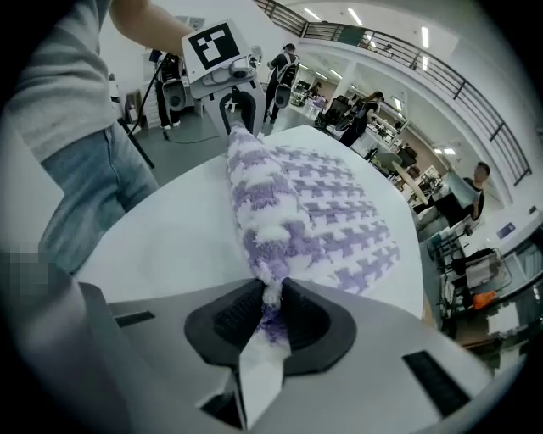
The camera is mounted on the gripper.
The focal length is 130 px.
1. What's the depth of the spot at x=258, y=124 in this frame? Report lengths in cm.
19 cm
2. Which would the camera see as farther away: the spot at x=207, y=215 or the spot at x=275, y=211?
the spot at x=207, y=215
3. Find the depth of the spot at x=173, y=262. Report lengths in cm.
13 cm
